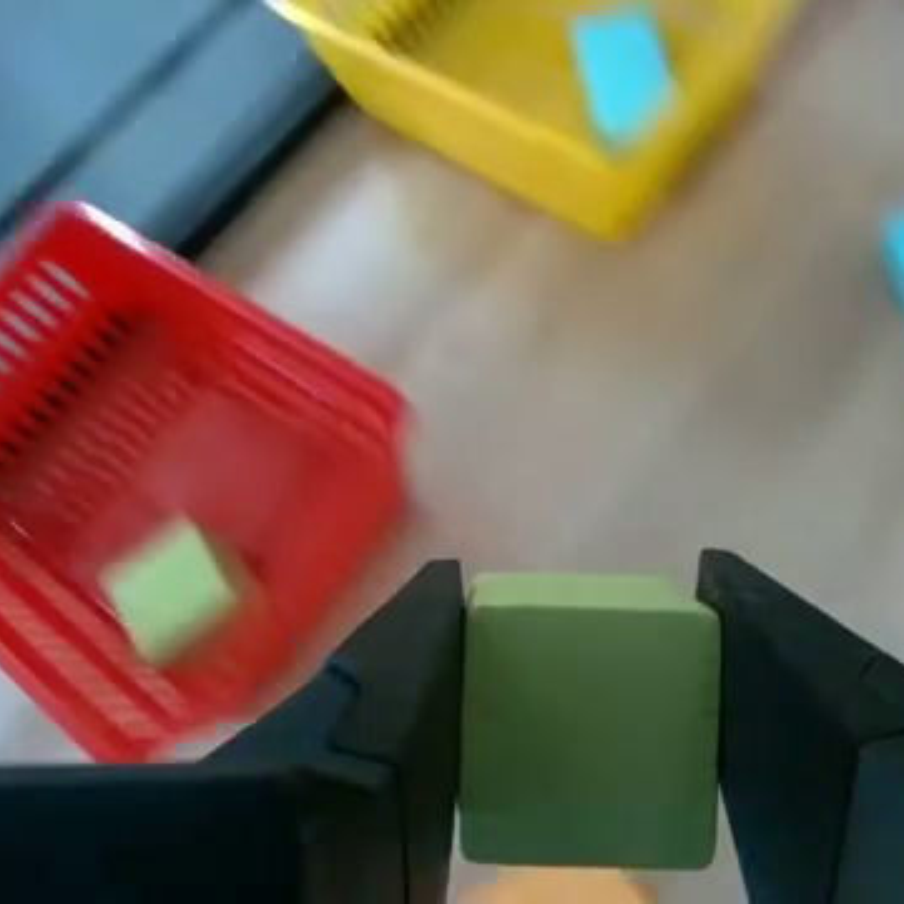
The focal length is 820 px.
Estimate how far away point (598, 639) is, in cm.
8.8
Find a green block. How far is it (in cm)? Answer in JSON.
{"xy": [172, 586], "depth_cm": 22.9}
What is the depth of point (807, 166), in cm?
27.8
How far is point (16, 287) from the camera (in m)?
0.258
